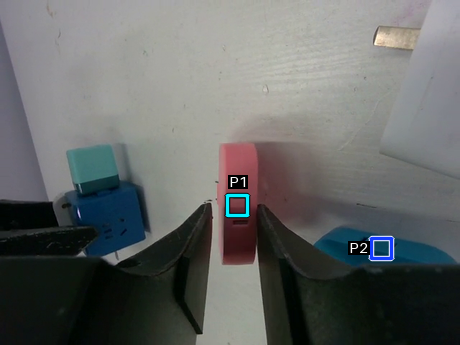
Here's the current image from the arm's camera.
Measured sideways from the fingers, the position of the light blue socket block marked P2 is 67mm right.
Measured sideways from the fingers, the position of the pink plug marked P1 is 2mm right.
